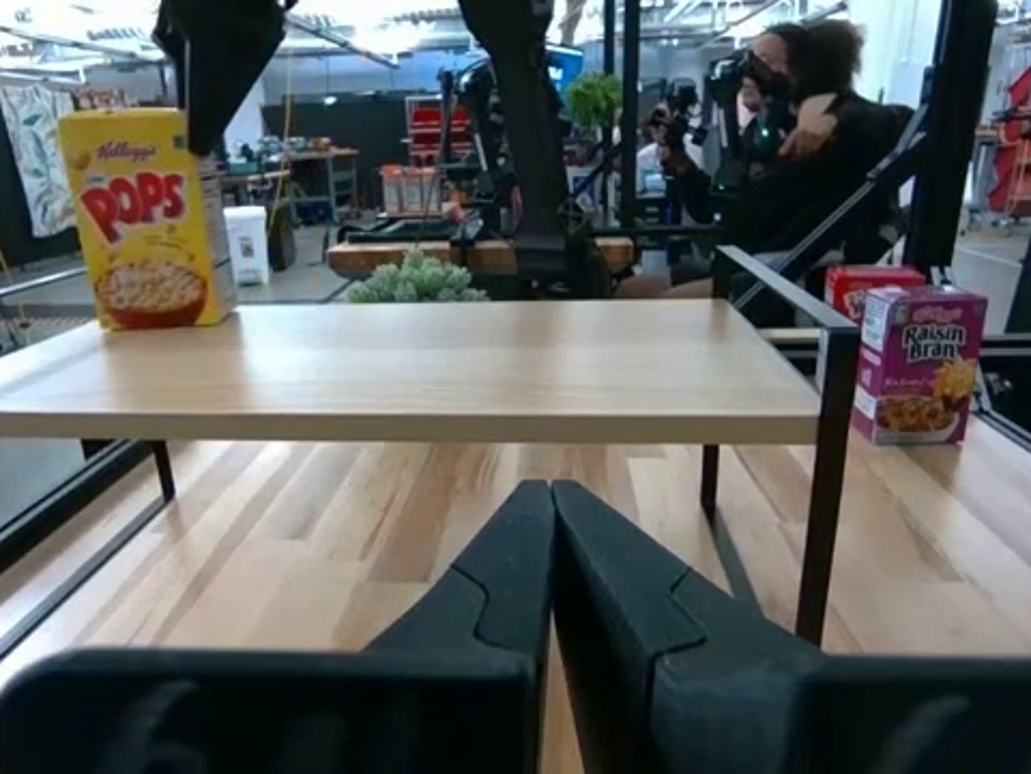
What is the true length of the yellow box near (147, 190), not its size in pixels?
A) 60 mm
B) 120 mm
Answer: B
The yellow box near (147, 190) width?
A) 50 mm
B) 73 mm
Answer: B
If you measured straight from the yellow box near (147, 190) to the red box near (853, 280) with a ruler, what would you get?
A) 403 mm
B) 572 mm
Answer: B
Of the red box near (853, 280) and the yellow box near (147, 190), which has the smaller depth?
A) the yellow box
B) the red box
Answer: A
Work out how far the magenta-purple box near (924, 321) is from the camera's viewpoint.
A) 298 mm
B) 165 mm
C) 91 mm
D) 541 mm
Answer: D
